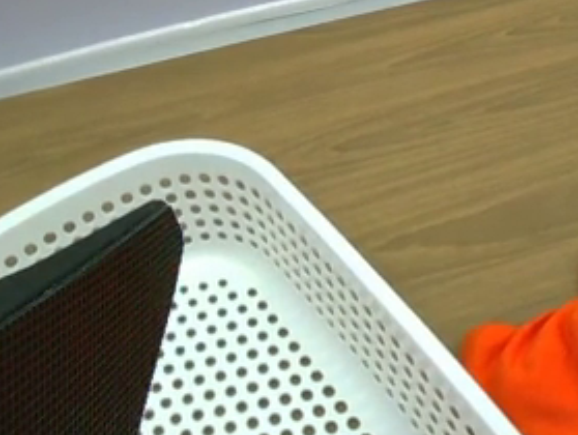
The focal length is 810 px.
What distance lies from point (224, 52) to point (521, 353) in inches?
13.97

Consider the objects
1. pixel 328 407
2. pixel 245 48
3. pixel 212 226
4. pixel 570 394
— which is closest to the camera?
pixel 570 394

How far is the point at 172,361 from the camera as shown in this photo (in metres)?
0.503

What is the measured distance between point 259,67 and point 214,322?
0.749 feet

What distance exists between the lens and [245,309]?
1.703 feet

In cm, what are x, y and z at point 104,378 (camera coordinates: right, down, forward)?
(-2.6, 2.3, 12.5)

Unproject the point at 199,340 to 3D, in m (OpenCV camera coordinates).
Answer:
(-0.051, 0.072, 0.507)

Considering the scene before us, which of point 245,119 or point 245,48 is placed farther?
point 245,48

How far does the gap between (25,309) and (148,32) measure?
625 millimetres

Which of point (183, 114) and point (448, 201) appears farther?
point (183, 114)

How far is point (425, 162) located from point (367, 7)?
0.600 feet

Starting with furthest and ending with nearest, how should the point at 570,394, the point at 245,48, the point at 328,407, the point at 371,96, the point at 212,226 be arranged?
the point at 245,48
the point at 371,96
the point at 212,226
the point at 328,407
the point at 570,394

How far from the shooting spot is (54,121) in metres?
0.652

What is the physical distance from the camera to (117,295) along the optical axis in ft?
0.420

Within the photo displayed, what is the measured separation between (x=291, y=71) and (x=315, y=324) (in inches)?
9.09

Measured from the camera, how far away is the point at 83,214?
49.0 centimetres

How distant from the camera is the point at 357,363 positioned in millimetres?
468

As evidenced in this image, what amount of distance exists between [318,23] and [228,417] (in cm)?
33.9

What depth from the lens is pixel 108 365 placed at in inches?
4.98

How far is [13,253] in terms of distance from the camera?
48.1 centimetres

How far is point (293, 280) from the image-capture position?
50.1cm

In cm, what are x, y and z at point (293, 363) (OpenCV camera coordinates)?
(0.4, 8.3, 48.7)

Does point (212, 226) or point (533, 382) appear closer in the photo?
point (533, 382)
